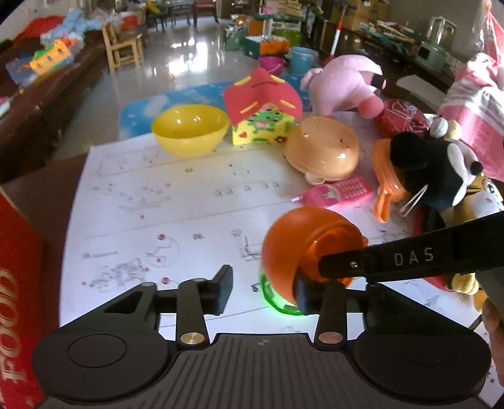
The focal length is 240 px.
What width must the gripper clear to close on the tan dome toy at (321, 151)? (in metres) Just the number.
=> 0.098
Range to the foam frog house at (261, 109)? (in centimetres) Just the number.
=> 25.9
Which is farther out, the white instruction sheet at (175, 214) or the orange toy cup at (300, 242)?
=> white instruction sheet
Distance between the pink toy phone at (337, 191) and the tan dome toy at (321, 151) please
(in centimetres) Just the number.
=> 5.1
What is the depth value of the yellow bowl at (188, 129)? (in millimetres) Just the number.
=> 298
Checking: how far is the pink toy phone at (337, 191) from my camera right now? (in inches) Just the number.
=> 10.6
